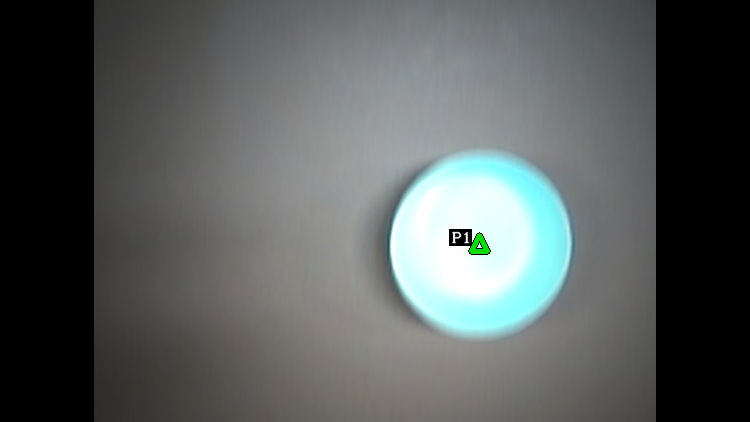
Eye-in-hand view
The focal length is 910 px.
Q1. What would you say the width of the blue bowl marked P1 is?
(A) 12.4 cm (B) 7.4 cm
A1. A

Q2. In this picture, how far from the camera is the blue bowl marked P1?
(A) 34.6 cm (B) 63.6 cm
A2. B

